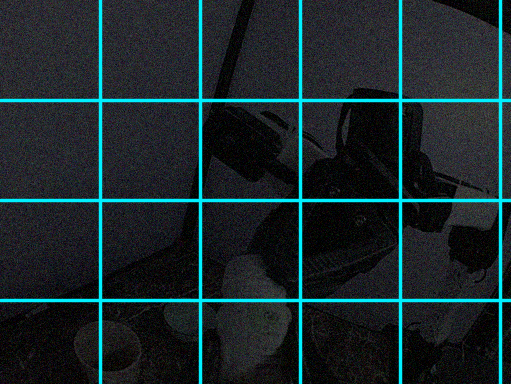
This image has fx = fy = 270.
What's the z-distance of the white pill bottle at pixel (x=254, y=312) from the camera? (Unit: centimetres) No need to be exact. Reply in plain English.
Close to 9 centimetres.
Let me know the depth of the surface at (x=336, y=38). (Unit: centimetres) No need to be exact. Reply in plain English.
I'd estimate 65 centimetres.
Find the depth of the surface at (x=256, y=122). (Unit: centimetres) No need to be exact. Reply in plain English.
About 18 centimetres.
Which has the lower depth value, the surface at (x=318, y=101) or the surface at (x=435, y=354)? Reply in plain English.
The surface at (x=435, y=354).
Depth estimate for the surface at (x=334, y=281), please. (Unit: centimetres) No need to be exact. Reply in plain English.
16 centimetres, roughly.
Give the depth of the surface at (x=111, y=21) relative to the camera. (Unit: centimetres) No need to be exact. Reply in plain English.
That's 40 centimetres.
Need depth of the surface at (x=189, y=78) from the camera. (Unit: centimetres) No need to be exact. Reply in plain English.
Looks like 68 centimetres.
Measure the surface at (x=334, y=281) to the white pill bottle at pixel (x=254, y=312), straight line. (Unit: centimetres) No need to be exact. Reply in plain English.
Somewhere around 9 centimetres.
